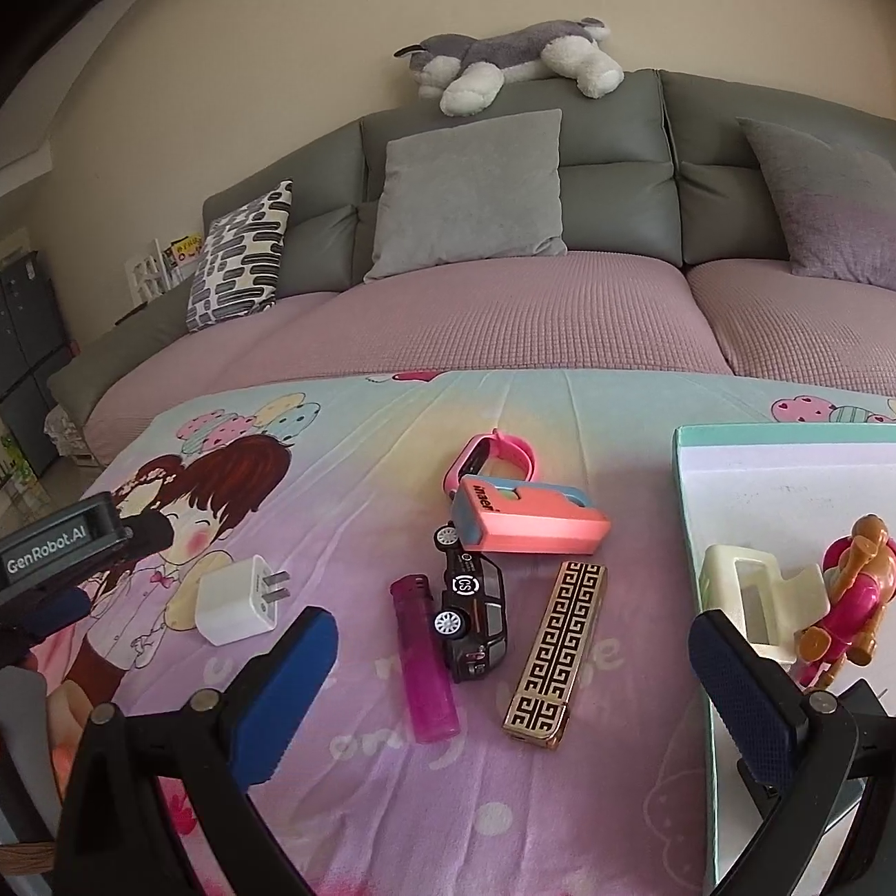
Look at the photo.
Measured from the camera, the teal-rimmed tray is 0.16m away.
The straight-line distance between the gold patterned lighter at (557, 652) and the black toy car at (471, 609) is 0.04m.
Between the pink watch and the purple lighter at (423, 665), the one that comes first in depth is the purple lighter.
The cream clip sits 0.14m from the camera.
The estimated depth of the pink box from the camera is 0.18m.
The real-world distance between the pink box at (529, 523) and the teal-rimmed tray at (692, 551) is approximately 0.07m.
